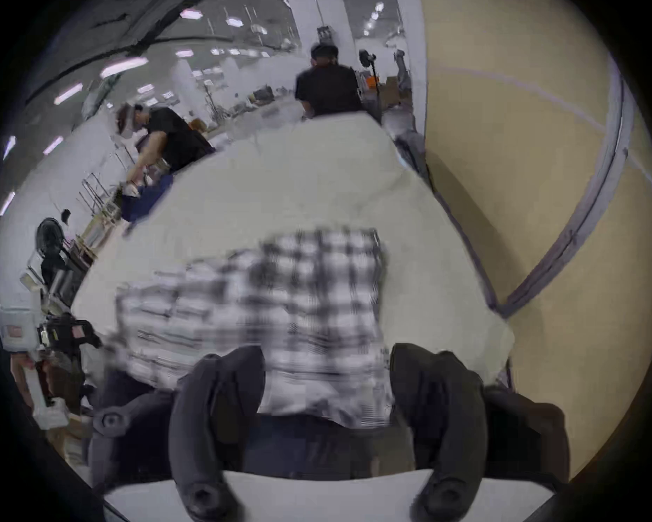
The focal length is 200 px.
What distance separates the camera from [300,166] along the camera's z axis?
1.802 feet

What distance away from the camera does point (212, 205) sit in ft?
1.766

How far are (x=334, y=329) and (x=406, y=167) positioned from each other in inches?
17.51

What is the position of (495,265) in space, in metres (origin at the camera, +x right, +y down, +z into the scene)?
(0.621, 0.016, 0.554)

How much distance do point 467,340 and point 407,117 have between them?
3.269m

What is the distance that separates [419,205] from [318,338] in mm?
294

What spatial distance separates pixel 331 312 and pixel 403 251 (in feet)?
0.464

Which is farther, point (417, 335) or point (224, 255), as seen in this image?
point (224, 255)

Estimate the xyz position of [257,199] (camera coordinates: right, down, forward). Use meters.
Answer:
(-0.178, -0.158, 0.479)

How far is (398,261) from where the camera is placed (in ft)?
0.893

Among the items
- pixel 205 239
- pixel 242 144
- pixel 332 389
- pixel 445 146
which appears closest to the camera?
pixel 332 389

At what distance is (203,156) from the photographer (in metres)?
1.160

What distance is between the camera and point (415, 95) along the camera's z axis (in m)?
1.293

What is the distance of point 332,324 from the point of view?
8.77 inches

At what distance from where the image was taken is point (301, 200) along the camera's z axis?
16.75 inches

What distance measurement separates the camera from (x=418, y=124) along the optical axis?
150.5 centimetres

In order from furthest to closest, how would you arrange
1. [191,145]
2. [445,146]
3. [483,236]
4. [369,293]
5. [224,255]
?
1. [191,145]
2. [445,146]
3. [483,236]
4. [224,255]
5. [369,293]

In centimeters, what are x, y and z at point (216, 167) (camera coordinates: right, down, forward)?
(-52.6, -44.7, 79.7)

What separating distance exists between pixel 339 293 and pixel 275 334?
0.092m

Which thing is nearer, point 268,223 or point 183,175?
point 268,223

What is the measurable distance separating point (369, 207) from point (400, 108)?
370.2 cm

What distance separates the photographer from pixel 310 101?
3.675 ft
